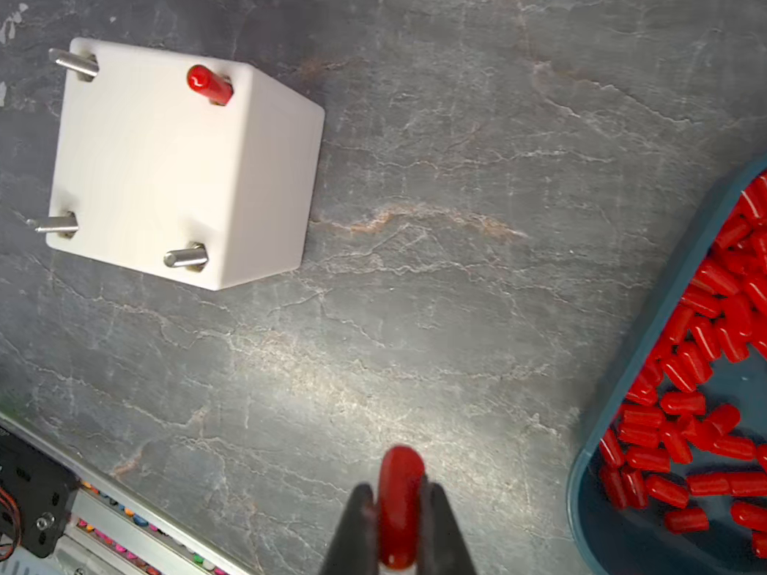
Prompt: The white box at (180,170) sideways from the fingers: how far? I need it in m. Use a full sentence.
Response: For the fingers to line up with the white box at (180,170), the hand should shift 0.110 meters to the left.

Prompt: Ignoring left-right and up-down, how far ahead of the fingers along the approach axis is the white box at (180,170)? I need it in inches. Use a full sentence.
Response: In the pointing direction, the distance still to close between the jaws and the white box at (180,170) is 6.9 inches.

